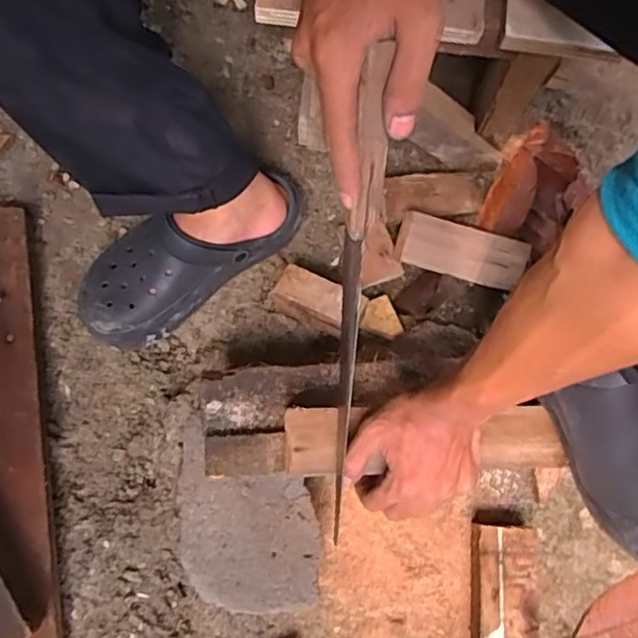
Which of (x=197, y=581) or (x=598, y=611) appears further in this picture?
(x=598, y=611)

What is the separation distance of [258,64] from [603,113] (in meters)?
0.444

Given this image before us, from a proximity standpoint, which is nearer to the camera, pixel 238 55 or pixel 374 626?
pixel 374 626

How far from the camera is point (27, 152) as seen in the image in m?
0.719

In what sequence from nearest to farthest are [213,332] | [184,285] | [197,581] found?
[197,581], [184,285], [213,332]

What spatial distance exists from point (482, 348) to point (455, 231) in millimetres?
301

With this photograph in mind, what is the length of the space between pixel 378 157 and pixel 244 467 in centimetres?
30.7

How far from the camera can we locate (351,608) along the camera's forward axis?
62.0cm

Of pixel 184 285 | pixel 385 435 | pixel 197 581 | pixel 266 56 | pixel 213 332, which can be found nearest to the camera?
pixel 385 435

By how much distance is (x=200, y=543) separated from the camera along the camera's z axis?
56.0 cm

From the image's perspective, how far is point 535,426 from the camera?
1.763ft

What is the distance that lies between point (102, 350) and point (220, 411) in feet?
0.735

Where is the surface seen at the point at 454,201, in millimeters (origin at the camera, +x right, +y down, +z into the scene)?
(163, -142, 702)

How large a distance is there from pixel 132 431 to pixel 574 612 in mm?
526

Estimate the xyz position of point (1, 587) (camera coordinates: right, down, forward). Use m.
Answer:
(-0.296, 0.250, 0.541)

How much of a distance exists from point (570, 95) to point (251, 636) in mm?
746

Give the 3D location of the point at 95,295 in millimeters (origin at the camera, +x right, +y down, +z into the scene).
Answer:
(-234, -24, 610)

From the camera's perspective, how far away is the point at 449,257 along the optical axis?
658 mm

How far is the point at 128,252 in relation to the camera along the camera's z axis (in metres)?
0.627

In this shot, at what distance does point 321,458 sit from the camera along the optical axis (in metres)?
0.496

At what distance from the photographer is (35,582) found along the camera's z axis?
58.9cm

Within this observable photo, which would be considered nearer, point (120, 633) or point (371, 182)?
point (371, 182)

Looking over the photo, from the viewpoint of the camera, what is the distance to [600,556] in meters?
0.632
